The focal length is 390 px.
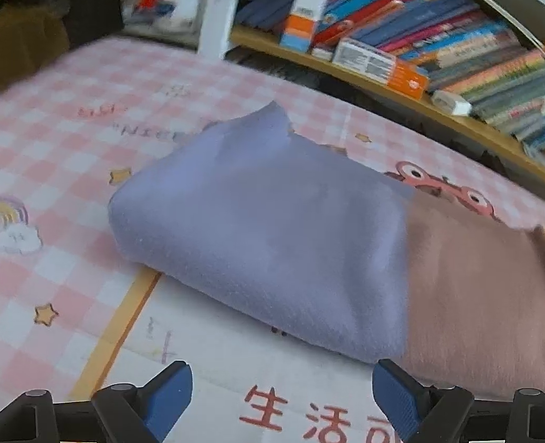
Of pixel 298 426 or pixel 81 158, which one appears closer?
pixel 298 426

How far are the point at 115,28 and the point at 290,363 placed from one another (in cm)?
63.5

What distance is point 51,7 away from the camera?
17.71 inches

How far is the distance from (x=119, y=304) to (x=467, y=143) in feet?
2.596

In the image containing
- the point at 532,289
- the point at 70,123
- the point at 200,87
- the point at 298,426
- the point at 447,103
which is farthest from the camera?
the point at 447,103

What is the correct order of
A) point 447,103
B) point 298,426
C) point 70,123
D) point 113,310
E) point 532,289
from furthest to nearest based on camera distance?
1. point 447,103
2. point 70,123
3. point 532,289
4. point 113,310
5. point 298,426

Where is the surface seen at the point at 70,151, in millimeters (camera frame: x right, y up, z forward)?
(-185, 69, 324)

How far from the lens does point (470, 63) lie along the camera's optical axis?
548mm

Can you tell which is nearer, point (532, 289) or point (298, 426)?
point (298, 426)

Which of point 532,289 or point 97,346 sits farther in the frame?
point 532,289

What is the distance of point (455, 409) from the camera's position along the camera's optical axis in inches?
3.08

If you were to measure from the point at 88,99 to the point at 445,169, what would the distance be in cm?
44.9

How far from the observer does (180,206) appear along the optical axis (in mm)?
243

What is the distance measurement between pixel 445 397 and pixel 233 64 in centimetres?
56.6

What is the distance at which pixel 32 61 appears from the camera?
1.336 feet

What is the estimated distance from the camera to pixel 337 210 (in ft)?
0.976

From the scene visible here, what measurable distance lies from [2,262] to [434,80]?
2.058 ft

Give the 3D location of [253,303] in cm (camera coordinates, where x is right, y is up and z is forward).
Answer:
(-1.1, -4.7, 22.3)

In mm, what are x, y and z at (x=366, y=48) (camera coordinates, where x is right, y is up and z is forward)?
(140, 270, 550)

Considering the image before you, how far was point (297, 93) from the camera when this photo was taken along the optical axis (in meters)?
0.535

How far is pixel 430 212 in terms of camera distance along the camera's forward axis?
34.4 centimetres

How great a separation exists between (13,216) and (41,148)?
95mm

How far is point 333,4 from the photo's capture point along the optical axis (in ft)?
1.805
